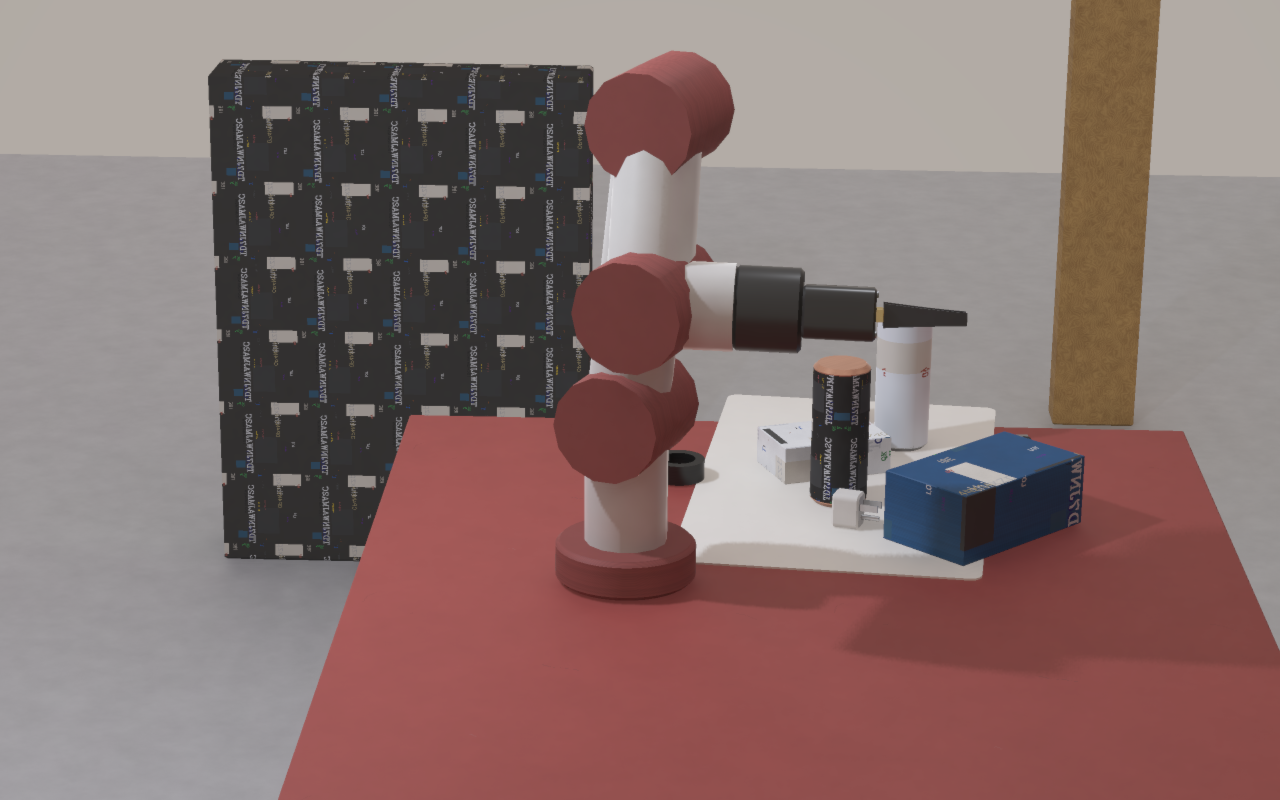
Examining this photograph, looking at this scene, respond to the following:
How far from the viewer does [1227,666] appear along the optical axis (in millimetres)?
2410

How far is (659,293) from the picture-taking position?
7.714ft

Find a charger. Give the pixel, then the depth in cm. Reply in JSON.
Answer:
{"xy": [852, 508], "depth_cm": 268.8}

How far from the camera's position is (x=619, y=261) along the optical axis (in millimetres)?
2363

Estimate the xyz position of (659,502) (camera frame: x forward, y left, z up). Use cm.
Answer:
(253.9, -1.7, -8.8)

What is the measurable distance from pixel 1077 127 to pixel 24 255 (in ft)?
7.991

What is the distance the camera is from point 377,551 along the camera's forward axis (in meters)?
2.638

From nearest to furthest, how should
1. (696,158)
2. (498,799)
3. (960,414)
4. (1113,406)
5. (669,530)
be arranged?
(498,799) < (696,158) < (669,530) < (960,414) < (1113,406)

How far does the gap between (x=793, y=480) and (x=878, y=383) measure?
0.502 ft

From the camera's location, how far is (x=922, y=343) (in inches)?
113.12

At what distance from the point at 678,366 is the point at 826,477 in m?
0.256

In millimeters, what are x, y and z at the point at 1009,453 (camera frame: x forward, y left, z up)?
(2703, -336, -49)

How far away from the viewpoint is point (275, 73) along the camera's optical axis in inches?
176.93

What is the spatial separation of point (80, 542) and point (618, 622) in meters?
2.472

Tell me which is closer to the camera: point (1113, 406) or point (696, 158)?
point (696, 158)

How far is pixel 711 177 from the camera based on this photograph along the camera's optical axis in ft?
23.620

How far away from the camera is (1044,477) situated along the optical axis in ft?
8.743
